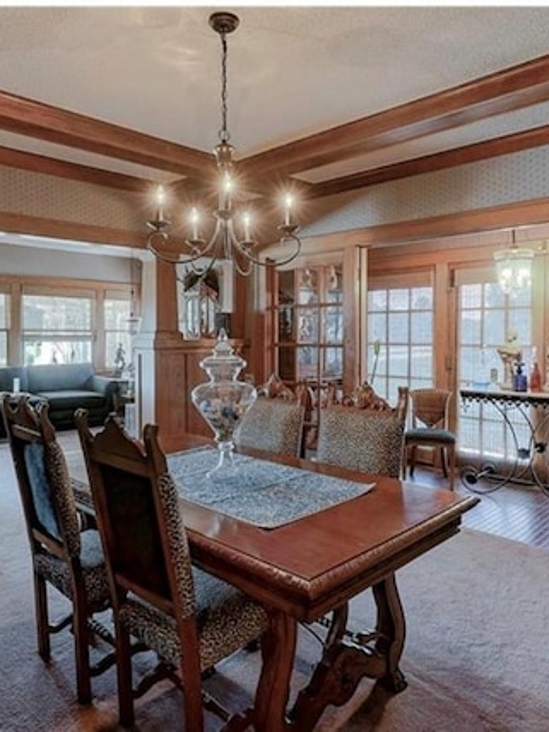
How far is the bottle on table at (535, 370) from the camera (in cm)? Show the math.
Endpoints: (536, 348), (532, 392)
Physical size: about 37.0 cm
Size in the image = sqrt((536 - 532)^2 + (392 - 348)^2) = 44 px
Focal length: about 580 px
Depth = focal length * physical size / size in the image = 580 * 37.0 / 44 = 487.7 cm
